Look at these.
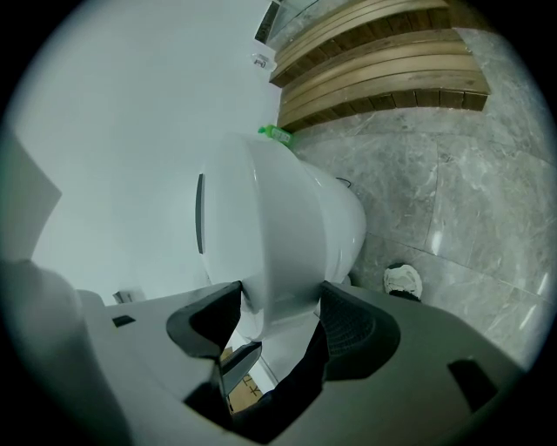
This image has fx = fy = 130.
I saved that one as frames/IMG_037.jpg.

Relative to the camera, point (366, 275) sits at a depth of 45.2 centimetres.
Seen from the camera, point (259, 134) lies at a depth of 68.2 centimetres.
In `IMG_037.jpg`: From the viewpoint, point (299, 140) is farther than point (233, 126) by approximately 11.6 centimetres.
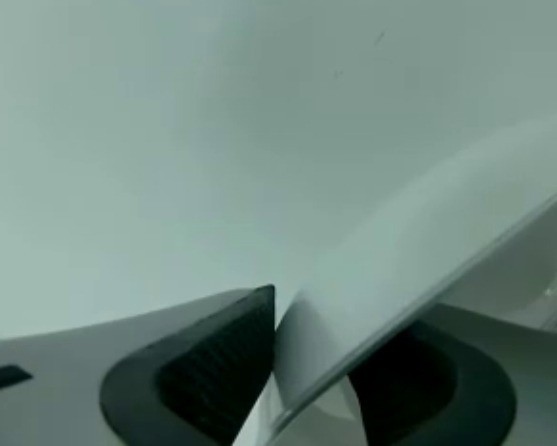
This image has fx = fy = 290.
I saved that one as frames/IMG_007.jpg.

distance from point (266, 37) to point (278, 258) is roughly 31.9 centimetres
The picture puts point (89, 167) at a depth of 45.0 centimetres.
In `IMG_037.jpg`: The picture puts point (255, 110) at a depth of 63.8 centimetres.
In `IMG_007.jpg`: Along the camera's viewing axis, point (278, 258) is 45.6 centimetres out.
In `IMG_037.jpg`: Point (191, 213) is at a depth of 59.8 centimetres.
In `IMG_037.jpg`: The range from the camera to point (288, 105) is 63.7 centimetres.
